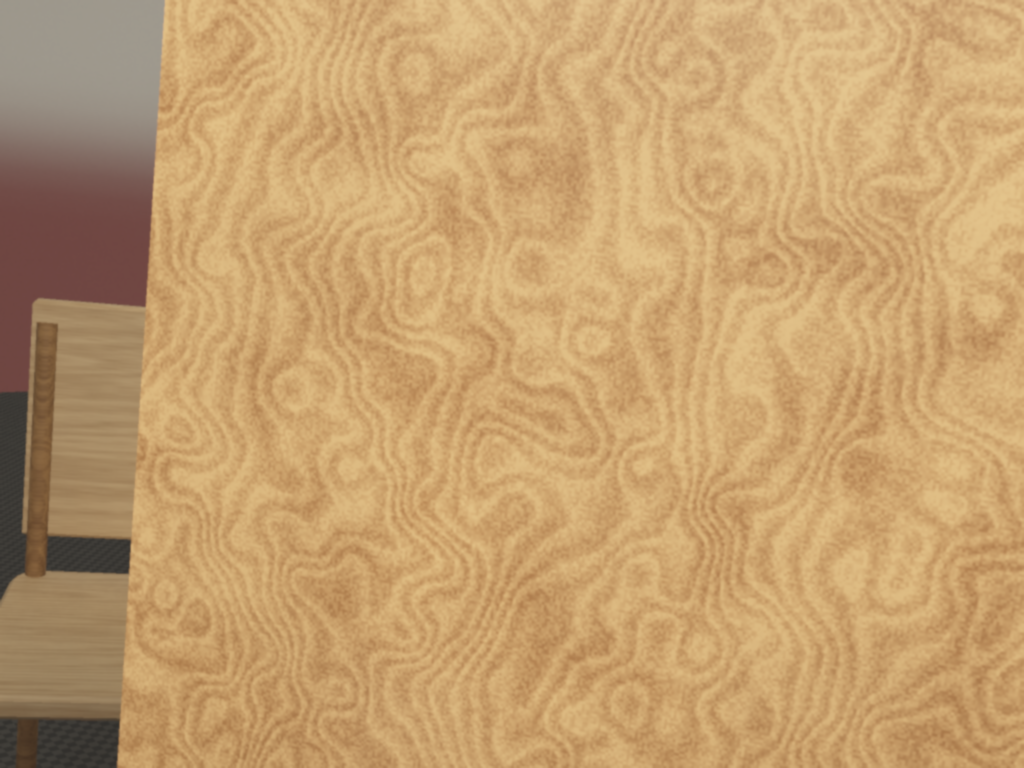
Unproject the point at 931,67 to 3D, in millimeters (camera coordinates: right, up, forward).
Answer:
(61, 46, 187)

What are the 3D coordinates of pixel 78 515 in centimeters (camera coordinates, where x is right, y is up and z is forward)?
(-61.0, -18.5, 182.0)

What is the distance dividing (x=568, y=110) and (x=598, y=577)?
0.246ft

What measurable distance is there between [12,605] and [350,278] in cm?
164.8

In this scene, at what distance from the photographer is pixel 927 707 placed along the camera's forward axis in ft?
0.657

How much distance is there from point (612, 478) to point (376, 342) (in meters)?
0.045

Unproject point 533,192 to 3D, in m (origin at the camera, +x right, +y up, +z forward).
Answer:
(0.003, 0.030, 0.205)

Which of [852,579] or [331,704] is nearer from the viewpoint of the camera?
[852,579]

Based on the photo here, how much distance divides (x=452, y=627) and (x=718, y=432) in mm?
57

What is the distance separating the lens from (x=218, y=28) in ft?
0.704

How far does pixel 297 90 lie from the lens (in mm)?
212

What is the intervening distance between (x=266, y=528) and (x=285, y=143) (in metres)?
0.066

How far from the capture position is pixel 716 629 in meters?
0.207

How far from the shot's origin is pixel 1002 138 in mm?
186

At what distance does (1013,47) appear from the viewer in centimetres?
18.4

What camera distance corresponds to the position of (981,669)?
0.648ft

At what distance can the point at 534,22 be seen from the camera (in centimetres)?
20.1

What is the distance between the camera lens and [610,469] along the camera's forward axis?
20.8 centimetres

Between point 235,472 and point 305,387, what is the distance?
0.068ft
